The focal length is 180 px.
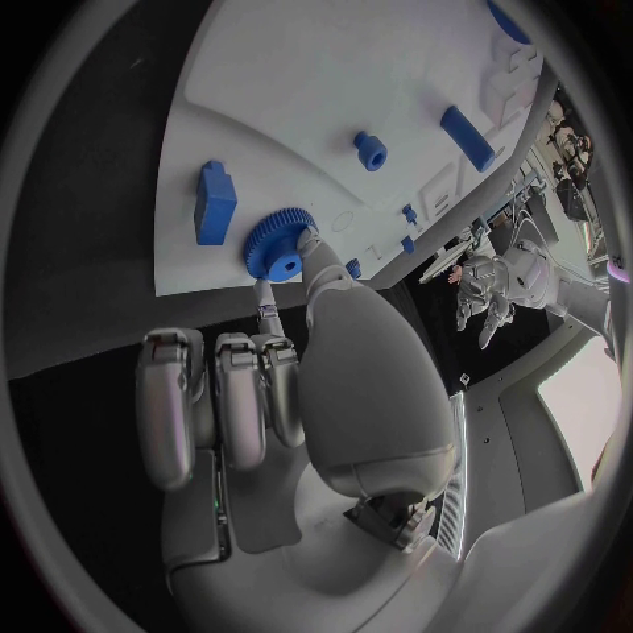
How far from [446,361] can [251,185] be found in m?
3.025

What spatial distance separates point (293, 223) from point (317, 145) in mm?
44

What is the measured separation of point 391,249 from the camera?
285 mm

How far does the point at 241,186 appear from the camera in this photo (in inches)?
3.12

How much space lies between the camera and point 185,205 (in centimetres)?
7.1

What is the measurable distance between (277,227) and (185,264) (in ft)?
0.220

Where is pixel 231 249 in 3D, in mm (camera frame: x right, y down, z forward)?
(-57, -38, 116)

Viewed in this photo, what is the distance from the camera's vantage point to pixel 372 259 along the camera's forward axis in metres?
0.282

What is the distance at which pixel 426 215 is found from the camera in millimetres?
221

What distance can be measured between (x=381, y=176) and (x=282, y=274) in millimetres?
94

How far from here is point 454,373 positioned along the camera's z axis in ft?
6.966

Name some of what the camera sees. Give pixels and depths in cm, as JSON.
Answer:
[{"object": "gear", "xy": [277, 244], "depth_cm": 11.2}, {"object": "small blue block", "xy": [215, 201], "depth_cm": 5.4}]

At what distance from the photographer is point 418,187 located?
0.153m

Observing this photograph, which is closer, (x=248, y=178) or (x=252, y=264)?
(x=248, y=178)

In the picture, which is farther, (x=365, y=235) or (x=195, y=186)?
(x=365, y=235)

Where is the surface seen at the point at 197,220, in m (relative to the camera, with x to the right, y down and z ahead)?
(-0.048, -0.032, 0.062)

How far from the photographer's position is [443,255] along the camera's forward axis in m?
1.273

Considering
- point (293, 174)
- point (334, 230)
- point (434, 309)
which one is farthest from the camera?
point (434, 309)
